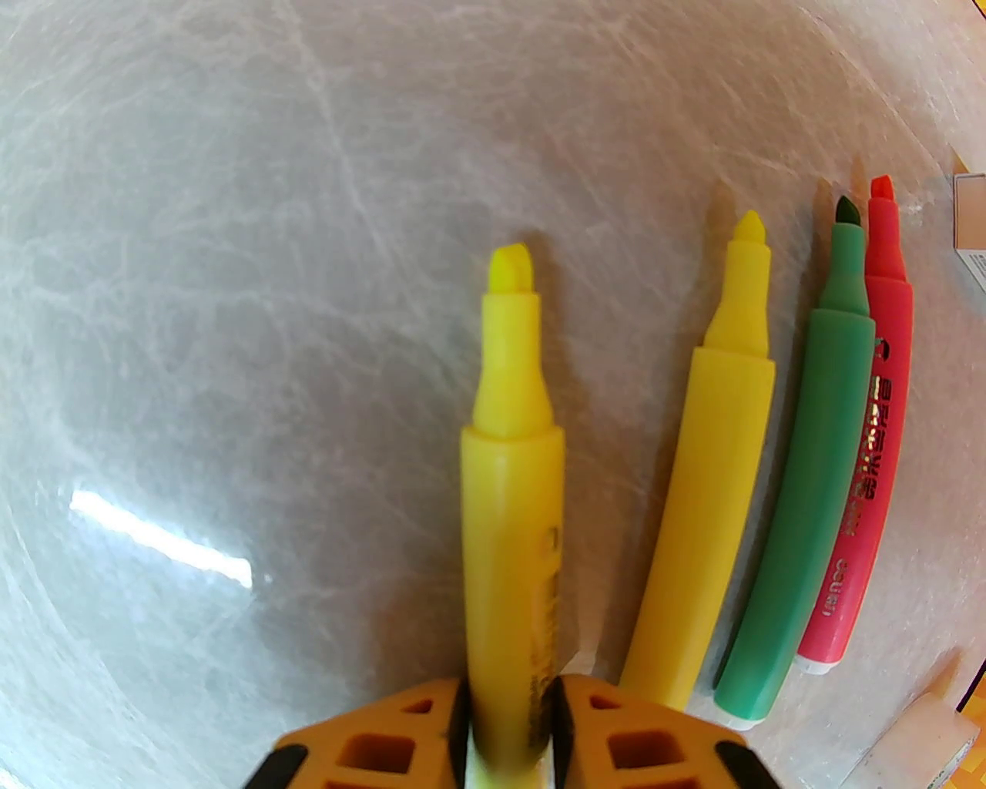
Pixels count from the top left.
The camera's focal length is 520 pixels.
The gap between the jaw tips and the green pen at column 816, row 431 is about eight centimetres.
Aligning the TCP with the pink pen at column 878, row 401 requires a shift to the right.
The forward offset of the pink pen at column 878, row 401 from the gripper's fingertips along the tool axis is two centimetres.
To line up on the pink pen at column 878, row 401, the camera view shows the gripper should go up.
The straight-line distance between the gripper tips and the yellow pen at column 508, row 462 is five centimetres.
